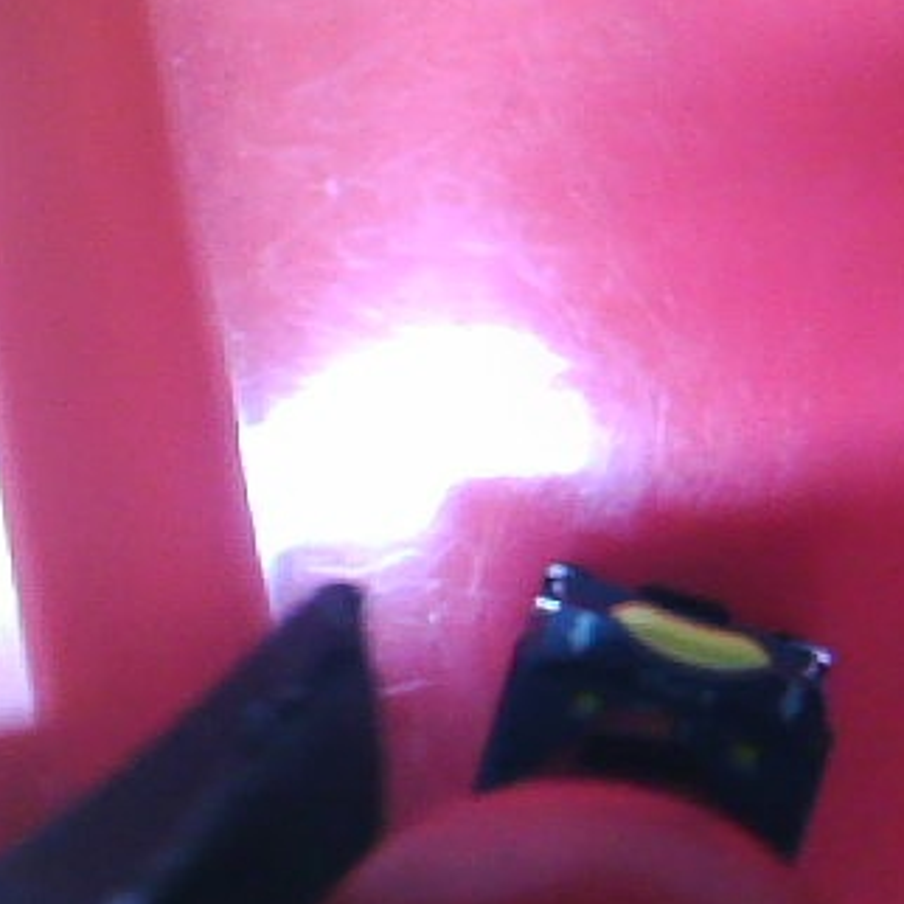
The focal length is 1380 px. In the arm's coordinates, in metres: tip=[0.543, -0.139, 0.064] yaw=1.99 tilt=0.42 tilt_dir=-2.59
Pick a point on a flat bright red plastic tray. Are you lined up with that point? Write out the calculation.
Flat bright red plastic tray: at (821, 164)
Where the gripper would land: (677, 677)
Error right in the image ~ 0.015 m
Error up in the image ~ 0.049 m
Image right, in the arm's axes = (cos(yaw), sin(yaw)) = (cos(1.99), sin(1.99)) = (-0.407, 0.913)
Image up, in the arm's axes = (-sin(yaw), cos(yaw)) = (-0.913, -0.407)
Move = error right * image right + error up * image up = 0.015 * (-0.407, 0.913) + 0.049 * (-0.913, -0.407) = (-0.051, -0.006) m
Target = tip + move = (0.543, -0.139) + (-0.051, -0.006) = (0.492, -0.145) m
Distance to move = sqrt((-0.051)**2 + (-0.006)**2) = 0.051 m
Lined up (within 0.02 m)? 0.051 >= 0.02, so no
